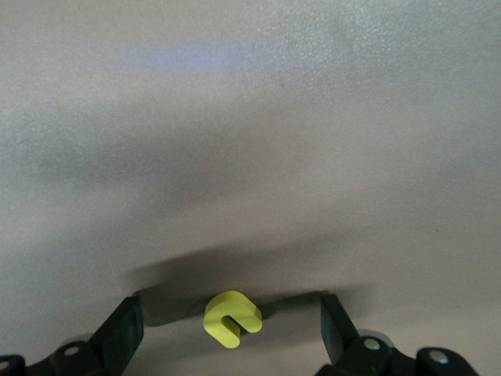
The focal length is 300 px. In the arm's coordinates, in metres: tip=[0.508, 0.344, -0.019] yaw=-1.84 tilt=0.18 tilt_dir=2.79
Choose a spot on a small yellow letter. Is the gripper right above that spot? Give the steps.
Small yellow letter: pixel (232, 319)
Where the gripper would land: (232, 299)
Offset right in the image ≈ 0.000 m
Offset up in the image ≈ -0.001 m
Image right, in the arm's axes = (cos(yaw), sin(yaw)) = (cos(-1.84), sin(-1.84)) = (-0.266, -0.964)
Image up, in the arm's axes = (-sin(yaw), cos(yaw)) = (0.964, -0.266)
Move = offset right × image right + offset up × image up = 0.000 × (-0.266, -0.964) + (-0.001) × (0.964, -0.266) = (-0.001, 0.000) m
New position = tip + move = (0.508, 0.344) + (-0.001, 0.000) = (0.507, 0.344) m
Length of the move = √((-0.001)² + 0.000²) = 0.001 m
Lined up (within 0.02 m)? 0.001 < 0.02, so yes
